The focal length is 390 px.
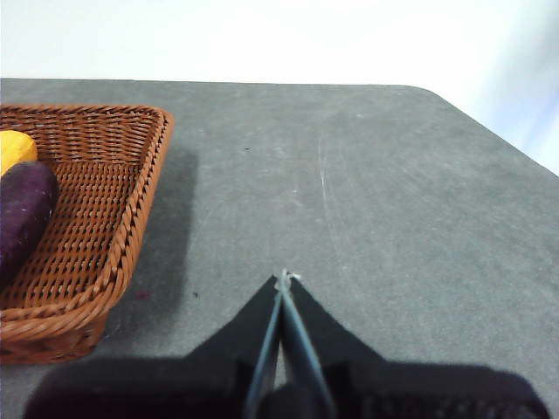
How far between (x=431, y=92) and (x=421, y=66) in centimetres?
6.3

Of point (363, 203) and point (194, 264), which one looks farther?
point (363, 203)

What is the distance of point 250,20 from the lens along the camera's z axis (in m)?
0.656

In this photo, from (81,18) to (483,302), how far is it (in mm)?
681

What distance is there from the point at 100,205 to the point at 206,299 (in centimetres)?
14.4

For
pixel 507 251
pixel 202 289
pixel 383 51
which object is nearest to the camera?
pixel 202 289

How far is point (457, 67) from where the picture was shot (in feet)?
2.475

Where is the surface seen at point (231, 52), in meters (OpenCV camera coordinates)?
(-0.094, -0.270, 0.684)

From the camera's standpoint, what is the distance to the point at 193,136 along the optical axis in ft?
1.694

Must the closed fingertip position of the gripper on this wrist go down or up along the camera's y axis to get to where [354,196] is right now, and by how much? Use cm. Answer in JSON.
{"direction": "up", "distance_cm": 3.8}

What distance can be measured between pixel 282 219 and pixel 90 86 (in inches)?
18.52

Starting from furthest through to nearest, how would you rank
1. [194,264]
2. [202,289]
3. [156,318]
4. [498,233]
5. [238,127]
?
1. [238,127]
2. [498,233]
3. [194,264]
4. [202,289]
5. [156,318]

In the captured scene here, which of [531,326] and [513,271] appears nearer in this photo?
[531,326]

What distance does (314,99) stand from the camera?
0.683m

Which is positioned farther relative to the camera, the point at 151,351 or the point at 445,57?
the point at 445,57

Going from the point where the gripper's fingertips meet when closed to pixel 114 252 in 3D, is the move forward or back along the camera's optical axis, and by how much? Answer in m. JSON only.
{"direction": "forward", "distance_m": 0.091}

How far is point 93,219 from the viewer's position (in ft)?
1.099

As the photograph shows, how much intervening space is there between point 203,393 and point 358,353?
40 mm

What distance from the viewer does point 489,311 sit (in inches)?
11.60

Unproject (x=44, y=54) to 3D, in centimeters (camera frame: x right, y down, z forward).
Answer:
(-39.8, -25.3, 64.8)

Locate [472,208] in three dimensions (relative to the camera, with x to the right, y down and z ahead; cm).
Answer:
(19.5, 0.0, 41.5)

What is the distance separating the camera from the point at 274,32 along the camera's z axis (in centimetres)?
67.2

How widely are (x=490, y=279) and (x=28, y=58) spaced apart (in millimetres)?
741

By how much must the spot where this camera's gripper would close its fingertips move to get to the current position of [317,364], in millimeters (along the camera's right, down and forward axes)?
(6, 5, -57)

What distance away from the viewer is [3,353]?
0.703 feet

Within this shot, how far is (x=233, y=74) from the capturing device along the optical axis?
707 millimetres

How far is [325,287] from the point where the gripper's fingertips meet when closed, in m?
0.175
